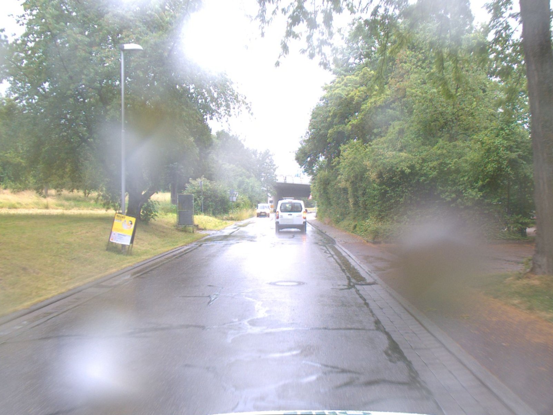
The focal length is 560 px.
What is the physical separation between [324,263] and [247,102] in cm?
1419

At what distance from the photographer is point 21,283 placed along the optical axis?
10.9m

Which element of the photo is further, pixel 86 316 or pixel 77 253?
pixel 77 253

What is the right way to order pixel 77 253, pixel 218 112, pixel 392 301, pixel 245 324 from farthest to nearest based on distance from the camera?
pixel 218 112 → pixel 77 253 → pixel 392 301 → pixel 245 324

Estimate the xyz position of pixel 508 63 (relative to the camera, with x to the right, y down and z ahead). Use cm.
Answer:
(540, -319, 1275)

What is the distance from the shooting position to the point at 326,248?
19748mm

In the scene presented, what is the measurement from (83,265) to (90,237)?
4.93 meters

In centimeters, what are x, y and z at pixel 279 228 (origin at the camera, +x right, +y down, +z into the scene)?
(18, 111, 3148)

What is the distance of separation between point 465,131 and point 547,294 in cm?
1687

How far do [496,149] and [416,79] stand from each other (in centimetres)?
703

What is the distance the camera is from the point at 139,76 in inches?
866

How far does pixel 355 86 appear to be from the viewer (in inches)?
1174

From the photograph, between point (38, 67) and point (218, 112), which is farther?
point (218, 112)

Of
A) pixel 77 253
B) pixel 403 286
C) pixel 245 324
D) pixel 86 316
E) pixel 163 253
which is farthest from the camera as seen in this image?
pixel 163 253

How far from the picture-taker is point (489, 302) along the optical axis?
8.39 meters

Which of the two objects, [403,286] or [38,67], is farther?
[38,67]

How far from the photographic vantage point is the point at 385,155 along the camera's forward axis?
22.8 m

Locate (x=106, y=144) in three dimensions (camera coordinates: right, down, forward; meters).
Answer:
(-6.79, -2.42, 22.60)

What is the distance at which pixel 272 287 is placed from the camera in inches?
405

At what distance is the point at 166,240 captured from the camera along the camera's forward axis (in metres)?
24.2

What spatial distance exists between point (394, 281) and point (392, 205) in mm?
12068

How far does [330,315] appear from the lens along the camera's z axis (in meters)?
7.67

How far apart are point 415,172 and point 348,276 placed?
11.2 metres
